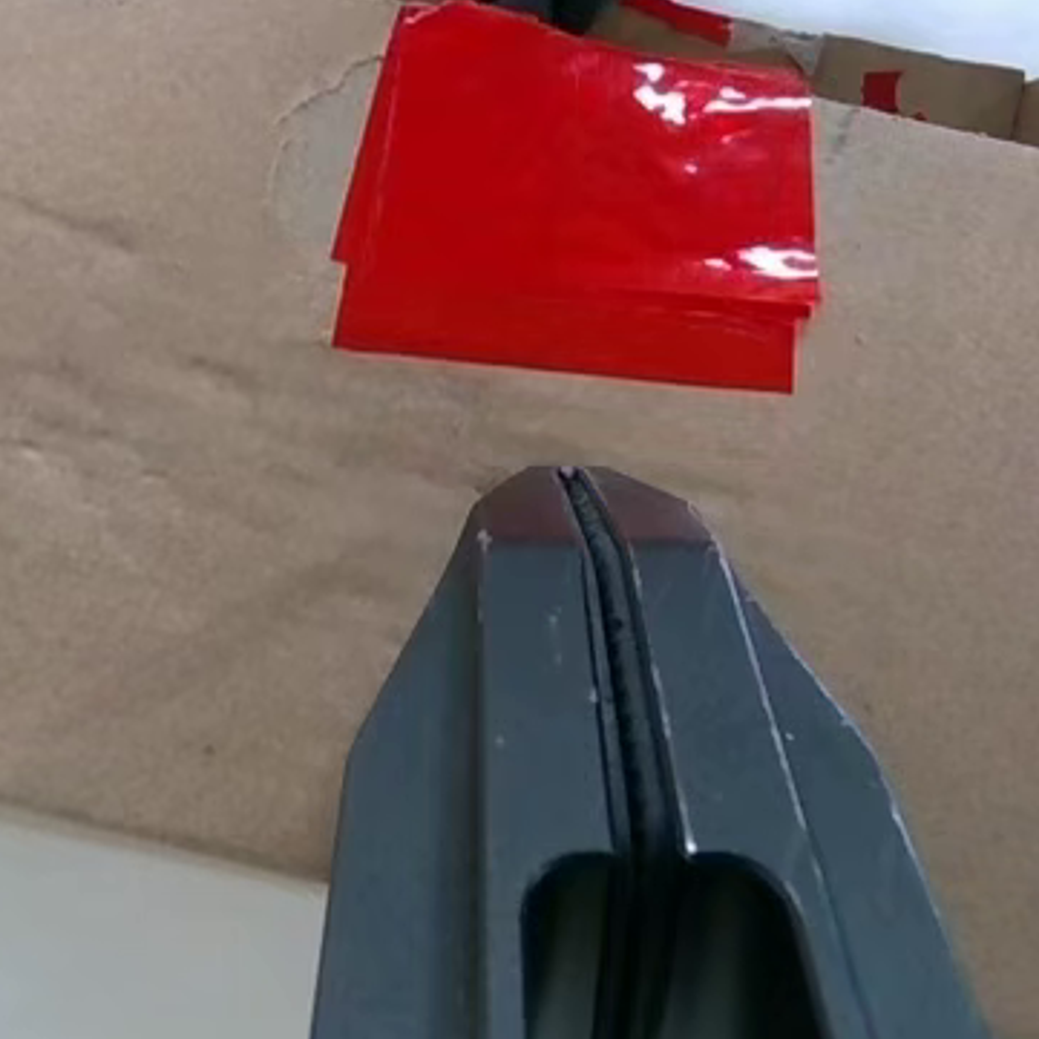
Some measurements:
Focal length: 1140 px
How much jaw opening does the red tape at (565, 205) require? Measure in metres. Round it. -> 0.05 m
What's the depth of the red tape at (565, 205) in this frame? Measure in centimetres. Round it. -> 12 cm
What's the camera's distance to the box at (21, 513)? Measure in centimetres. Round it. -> 10 cm
